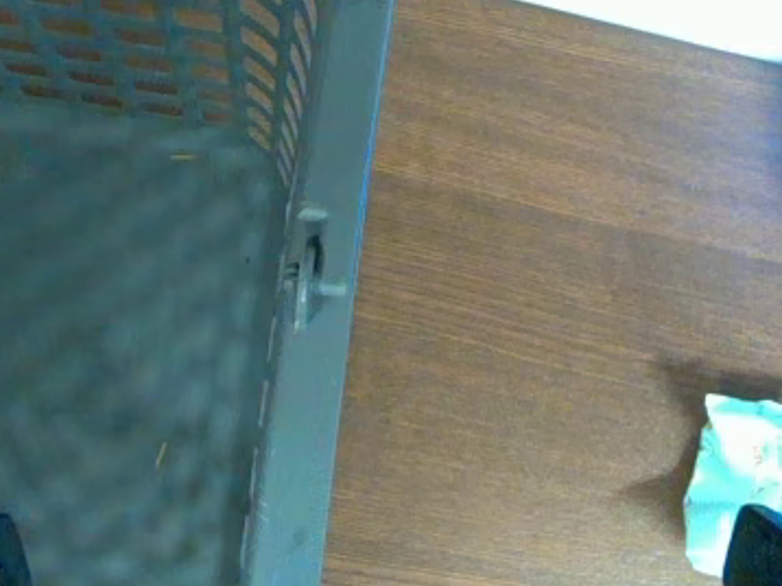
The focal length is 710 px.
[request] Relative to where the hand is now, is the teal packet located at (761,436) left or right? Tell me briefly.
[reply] Right for the teal packet located at (761,436).
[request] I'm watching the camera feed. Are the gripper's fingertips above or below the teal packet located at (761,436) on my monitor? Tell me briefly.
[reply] The gripper's fingertips appear below the teal packet located at (761,436) in the picture.
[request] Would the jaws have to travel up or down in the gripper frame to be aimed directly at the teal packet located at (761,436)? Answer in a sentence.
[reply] The gripper should go down.
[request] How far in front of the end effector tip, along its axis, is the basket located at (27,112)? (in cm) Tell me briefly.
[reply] Around 37.6 centimetres to go.
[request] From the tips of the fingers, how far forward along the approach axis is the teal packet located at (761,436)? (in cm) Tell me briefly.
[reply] Approximately 28.6 centimetres.
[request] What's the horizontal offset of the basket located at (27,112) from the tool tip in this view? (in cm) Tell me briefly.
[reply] 22.3 centimetres left, approximately.
